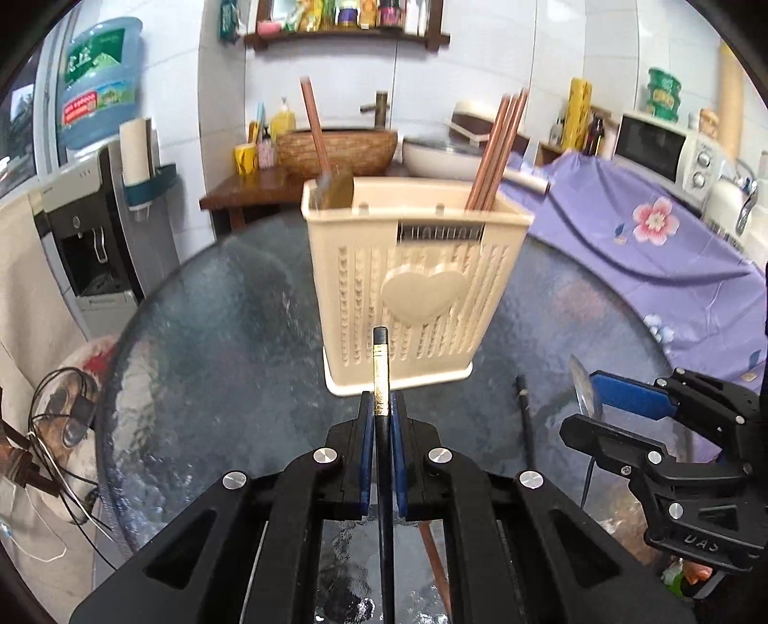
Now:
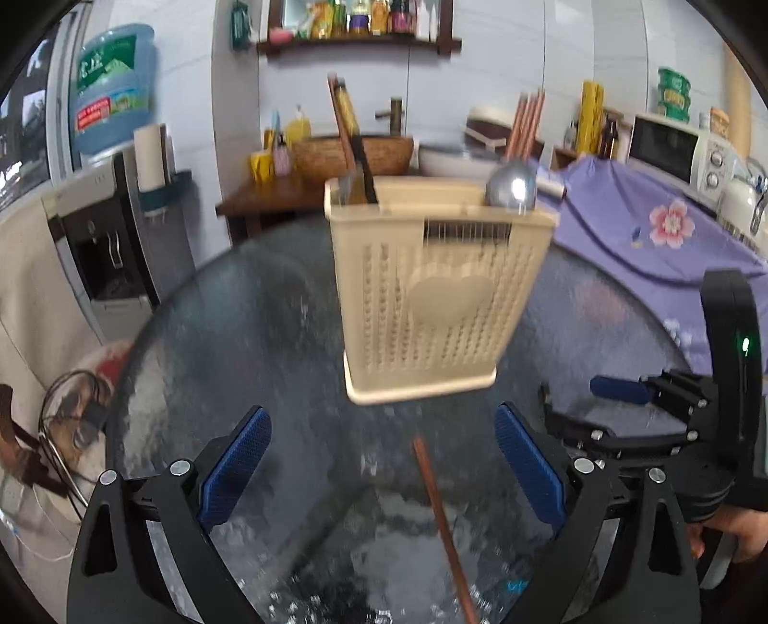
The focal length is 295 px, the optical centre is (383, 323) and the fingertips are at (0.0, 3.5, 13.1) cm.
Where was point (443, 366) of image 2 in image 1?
[419, 360]
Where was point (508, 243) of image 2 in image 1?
[481, 242]
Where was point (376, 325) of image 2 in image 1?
[352, 320]
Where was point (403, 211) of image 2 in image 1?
[378, 211]
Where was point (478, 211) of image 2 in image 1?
[452, 211]
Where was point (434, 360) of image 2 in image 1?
[410, 354]
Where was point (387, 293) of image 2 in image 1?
[362, 290]
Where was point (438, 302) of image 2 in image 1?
[412, 299]
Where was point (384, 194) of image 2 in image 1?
[360, 194]
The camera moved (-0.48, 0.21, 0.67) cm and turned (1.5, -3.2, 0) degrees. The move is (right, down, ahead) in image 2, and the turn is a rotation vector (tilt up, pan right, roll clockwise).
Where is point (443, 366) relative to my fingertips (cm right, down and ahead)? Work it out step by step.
Match in image 1: (419, 360)
Lens distortion: small
Without the rotation = (419, 360) rotated by (-1.5, 3.2, 0) degrees = (436, 368)
Shift in x = 436 - 443 = -7 px, too small to triangulate
Estimated depth ≈ 22.4 cm
Right of the camera ≈ 4.7 cm
Down from the camera ≈ 3.4 cm
From the fingertips = (right, down, depth) - fingertips = (4.7, 3.4, 22.4) - (0.0, 3.5, 13.1) = (4.7, -0.1, 9.3) cm
Between the fingers? no
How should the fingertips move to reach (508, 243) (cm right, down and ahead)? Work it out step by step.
Match in image 1: (481, 242)
Lens distortion: small
Without the rotation = (481, 242) rotated by (-1.5, 3.2, 0) degrees = (499, 249)
Shift in x = 499 - 508 = -9 px, too small to triangulate
Estimated depth ≈ 15.7 cm
Right of the camera ≈ 7.3 cm
Down from the camera ≈ -4.6 cm
From the fingertips = (right, down, depth) - fingertips = (7.3, -4.6, 15.7) - (0.0, 3.5, 13.1) = (7.3, -8.1, 2.6) cm
Between the fingers? no
